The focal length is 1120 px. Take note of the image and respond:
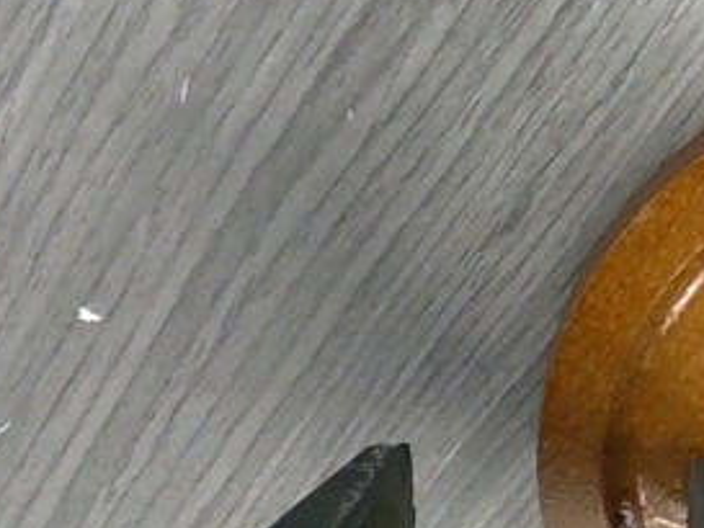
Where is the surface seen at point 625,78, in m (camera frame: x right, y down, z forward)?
(0.035, -0.024, 0.140)

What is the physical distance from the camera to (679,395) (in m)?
0.15

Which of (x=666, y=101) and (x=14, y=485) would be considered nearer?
(x=666, y=101)

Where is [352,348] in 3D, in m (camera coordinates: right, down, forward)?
(0.001, 0.012, 0.161)

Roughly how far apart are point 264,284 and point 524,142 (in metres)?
0.04

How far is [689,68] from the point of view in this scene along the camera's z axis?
0.452 ft

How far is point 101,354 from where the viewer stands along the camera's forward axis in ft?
0.56

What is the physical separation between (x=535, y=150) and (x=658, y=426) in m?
0.04

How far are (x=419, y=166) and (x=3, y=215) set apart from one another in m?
0.06

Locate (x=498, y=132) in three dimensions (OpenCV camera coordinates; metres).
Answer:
(0.020, -0.017, 0.146)

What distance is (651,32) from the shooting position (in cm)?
13.8

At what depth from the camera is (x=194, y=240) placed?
161mm

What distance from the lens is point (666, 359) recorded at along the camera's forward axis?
0.14 metres

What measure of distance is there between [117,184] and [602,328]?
6.9 centimetres

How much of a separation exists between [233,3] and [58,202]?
0.04m

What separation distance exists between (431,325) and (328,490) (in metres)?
0.04

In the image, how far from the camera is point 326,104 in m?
0.15

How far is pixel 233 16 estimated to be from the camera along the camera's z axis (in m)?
0.15

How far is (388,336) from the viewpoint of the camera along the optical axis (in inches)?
6.25

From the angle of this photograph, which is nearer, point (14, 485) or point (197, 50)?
point (197, 50)
